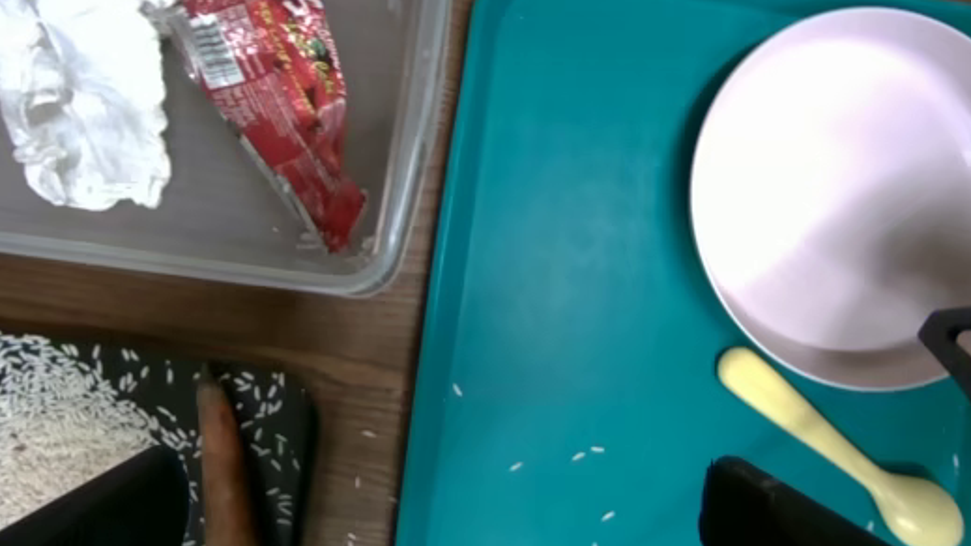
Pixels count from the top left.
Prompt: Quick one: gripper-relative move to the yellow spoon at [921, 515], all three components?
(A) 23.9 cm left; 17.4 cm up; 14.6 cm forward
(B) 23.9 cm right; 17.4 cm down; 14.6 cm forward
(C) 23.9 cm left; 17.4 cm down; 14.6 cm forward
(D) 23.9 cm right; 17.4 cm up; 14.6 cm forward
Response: (B)

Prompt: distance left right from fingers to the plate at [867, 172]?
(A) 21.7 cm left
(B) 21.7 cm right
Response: (B)

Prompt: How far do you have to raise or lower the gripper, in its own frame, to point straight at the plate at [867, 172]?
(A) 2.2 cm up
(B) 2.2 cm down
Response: (B)

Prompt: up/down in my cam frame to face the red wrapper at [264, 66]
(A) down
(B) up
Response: (B)

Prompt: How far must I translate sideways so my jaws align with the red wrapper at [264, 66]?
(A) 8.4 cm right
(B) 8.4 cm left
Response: (B)

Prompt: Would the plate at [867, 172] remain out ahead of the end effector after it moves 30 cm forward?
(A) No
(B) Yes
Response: (A)

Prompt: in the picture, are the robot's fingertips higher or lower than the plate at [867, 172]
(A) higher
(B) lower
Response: (B)

